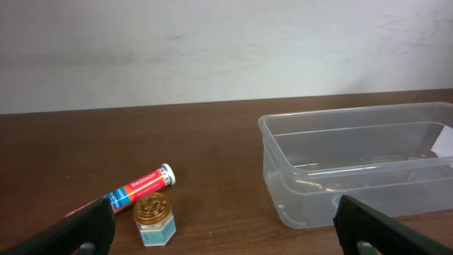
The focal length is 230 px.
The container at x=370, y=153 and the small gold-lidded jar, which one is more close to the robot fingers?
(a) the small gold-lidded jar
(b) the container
a

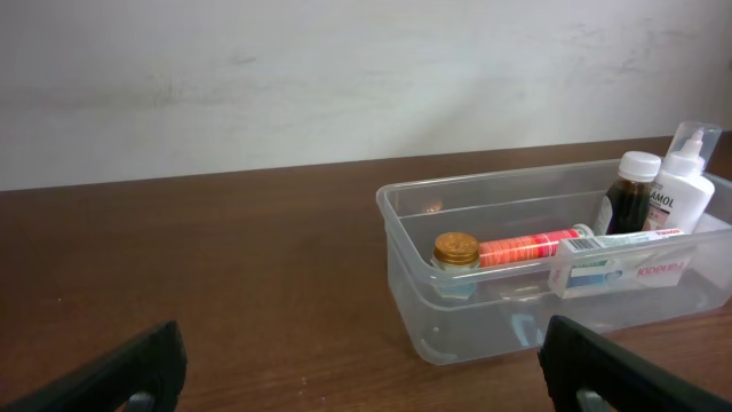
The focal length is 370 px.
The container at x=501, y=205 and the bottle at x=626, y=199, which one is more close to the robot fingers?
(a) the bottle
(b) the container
b

